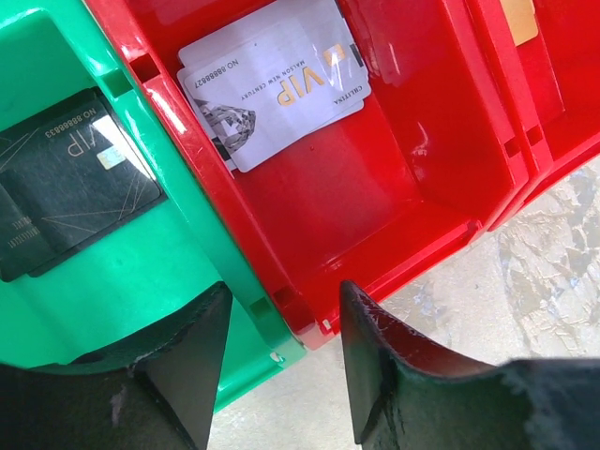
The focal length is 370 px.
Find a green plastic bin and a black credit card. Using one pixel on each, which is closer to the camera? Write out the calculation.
Green plastic bin: at (153, 264), depth ~ 19.7 cm
Black credit card: at (76, 178), depth ~ 17.7 cm
Comparison: 17.7 < 19.7
Closer to the camera: black credit card
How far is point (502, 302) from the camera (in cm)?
26.2
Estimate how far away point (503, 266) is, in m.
0.258
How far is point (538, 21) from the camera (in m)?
0.230
